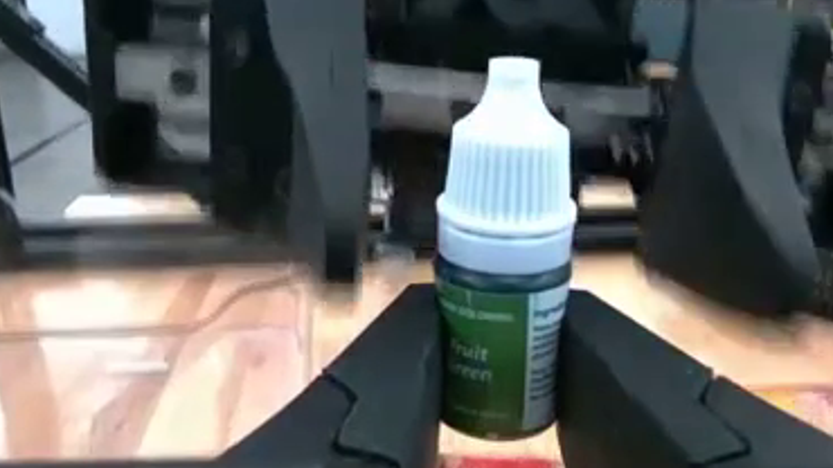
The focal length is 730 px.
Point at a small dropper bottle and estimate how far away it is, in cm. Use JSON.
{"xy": [503, 205], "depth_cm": 9.1}
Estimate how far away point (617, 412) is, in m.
0.074
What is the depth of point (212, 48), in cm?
14.8
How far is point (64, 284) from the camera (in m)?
0.585
